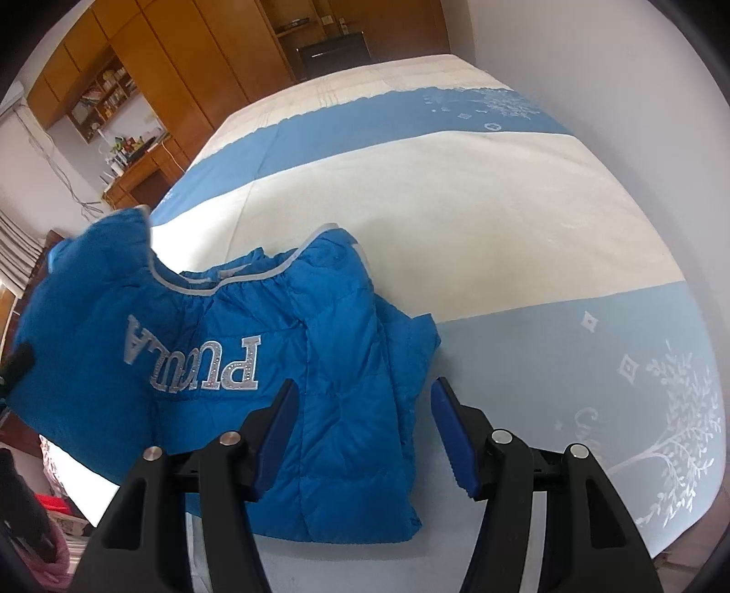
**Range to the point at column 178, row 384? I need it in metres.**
Depth: 0.228m.

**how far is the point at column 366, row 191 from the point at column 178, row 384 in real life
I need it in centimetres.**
32.8cm or so.

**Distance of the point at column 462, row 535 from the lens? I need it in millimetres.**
152mm from the camera.

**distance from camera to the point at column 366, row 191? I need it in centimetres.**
Roughly 35.6cm.

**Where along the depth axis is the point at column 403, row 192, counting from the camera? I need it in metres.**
About 0.338m.

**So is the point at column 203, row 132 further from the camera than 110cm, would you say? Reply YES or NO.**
YES

